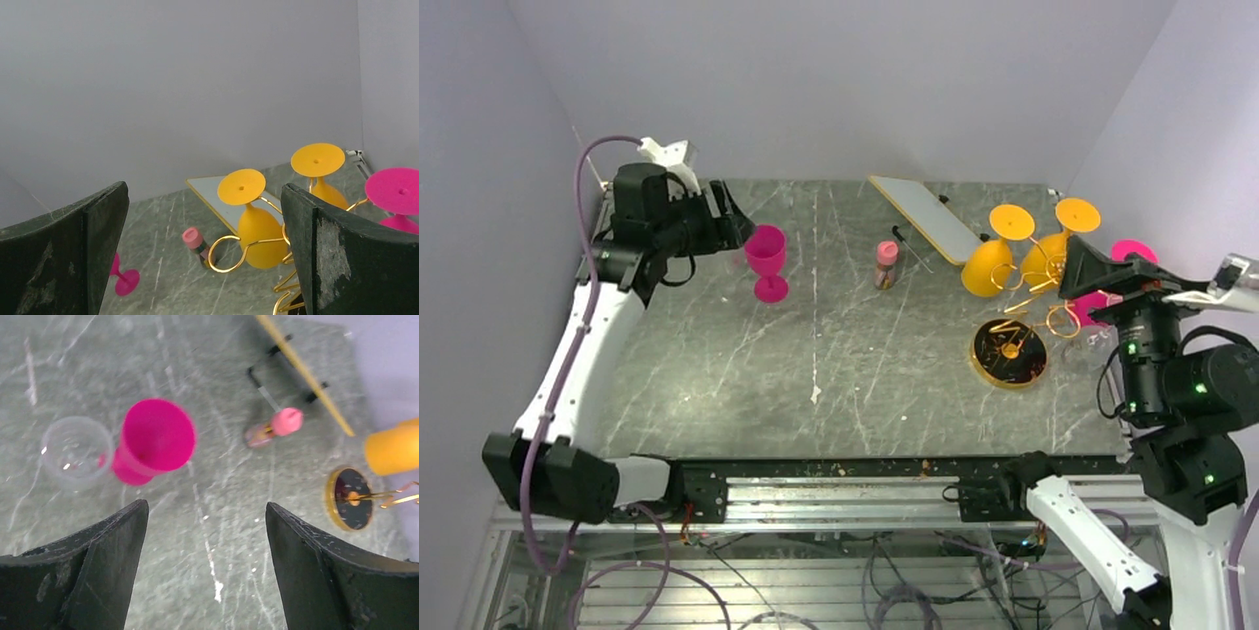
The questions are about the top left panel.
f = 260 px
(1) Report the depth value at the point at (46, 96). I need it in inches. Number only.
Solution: 29.4
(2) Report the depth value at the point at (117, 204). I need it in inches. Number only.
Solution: 5.1
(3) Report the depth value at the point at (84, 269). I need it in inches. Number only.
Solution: 3.8
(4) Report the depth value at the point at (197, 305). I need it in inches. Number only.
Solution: 23.2
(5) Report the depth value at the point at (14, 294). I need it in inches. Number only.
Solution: 2.6
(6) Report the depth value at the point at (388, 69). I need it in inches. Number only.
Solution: 20.3
